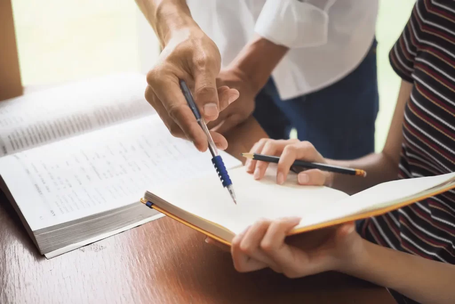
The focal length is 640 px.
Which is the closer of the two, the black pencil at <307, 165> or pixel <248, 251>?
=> pixel <248, 251>
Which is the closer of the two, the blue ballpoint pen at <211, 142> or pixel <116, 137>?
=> blue ballpoint pen at <211, 142>
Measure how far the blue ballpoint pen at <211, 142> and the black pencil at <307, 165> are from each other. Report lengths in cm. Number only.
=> 11.6
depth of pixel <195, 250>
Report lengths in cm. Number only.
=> 61.3
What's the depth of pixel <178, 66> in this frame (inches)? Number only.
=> 27.6
